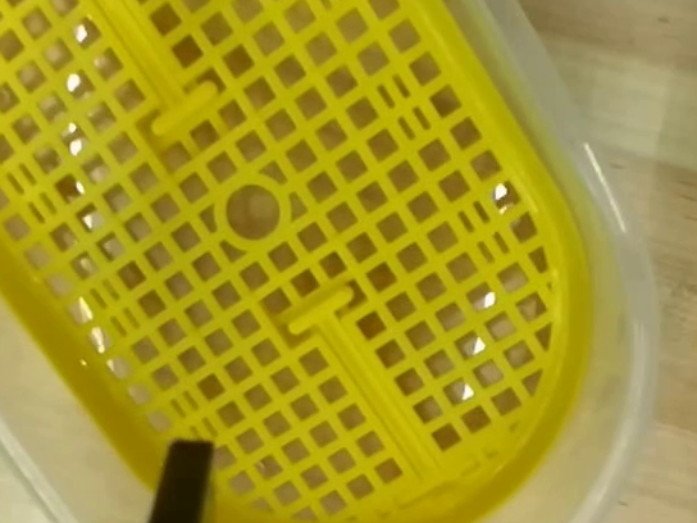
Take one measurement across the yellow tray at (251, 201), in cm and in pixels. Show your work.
Real span ≈ 16.3 cm
Opposite edges: (34, 334), (476, 57)
Span in pixels = √((476 - 34)² + (334 - 57)²) = 522 px
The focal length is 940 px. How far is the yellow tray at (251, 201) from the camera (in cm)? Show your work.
Depth = focal length × real span / span in pixels = 940 × 16.3 / 522 = 29.4 cm
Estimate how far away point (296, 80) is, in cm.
28.1
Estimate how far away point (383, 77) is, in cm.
27.4
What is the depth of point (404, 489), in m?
0.306
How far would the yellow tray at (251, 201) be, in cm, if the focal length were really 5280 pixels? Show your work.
Depth = focal length × real span / span in pixels = 5280 × 16.3 / 522 = 164.9 cm
